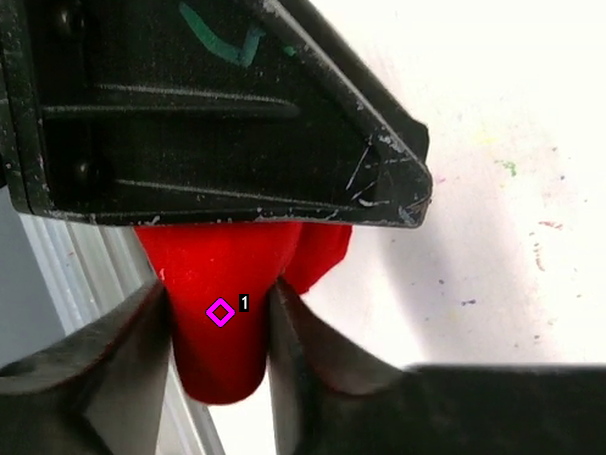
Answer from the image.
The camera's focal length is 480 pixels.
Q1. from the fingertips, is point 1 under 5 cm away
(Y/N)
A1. Y

